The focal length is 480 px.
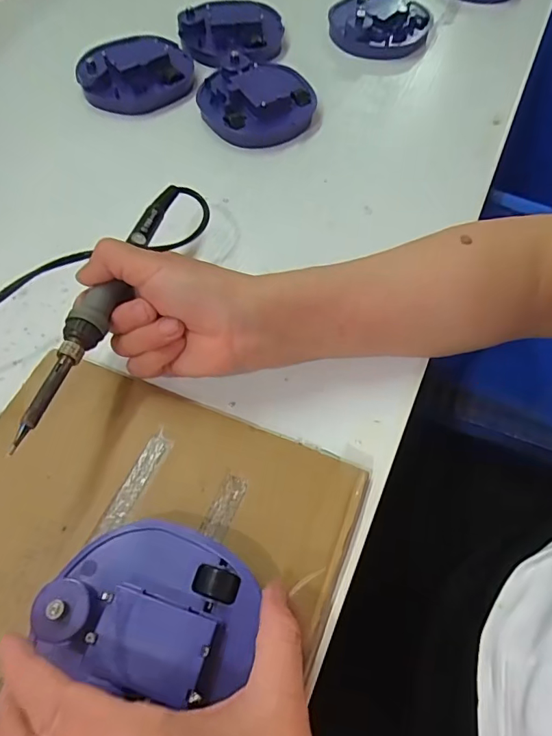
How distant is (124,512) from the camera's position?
274mm

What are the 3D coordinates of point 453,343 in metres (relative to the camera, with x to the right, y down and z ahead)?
(0.117, -0.016, 0.315)

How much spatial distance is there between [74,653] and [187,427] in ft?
0.421

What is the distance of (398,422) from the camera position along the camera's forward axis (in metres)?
0.309

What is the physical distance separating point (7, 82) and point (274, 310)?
1.407 feet

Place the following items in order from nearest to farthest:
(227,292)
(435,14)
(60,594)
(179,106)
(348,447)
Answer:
(60,594), (227,292), (348,447), (179,106), (435,14)

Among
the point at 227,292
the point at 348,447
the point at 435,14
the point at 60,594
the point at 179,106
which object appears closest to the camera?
the point at 60,594

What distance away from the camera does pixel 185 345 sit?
28.9 cm

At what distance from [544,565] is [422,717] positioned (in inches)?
7.92

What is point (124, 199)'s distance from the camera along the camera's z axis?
40.3 cm

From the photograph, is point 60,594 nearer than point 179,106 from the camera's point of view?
Yes

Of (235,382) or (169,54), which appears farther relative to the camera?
(169,54)

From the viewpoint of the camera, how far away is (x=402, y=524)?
0.478m

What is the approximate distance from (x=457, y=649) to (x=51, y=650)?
0.364m

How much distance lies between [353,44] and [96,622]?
56.4 cm

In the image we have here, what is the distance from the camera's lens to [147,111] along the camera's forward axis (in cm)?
45.8

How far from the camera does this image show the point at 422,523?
473mm

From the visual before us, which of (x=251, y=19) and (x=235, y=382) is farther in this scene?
(x=251, y=19)

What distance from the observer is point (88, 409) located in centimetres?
30.2

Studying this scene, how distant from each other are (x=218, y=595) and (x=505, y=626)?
184 mm

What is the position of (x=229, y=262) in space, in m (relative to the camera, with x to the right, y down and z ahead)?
(-0.036, -0.083, 0.376)

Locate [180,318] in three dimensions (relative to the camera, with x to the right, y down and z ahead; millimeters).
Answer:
(-55, -29, 277)

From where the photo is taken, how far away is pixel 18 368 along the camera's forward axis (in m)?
0.325
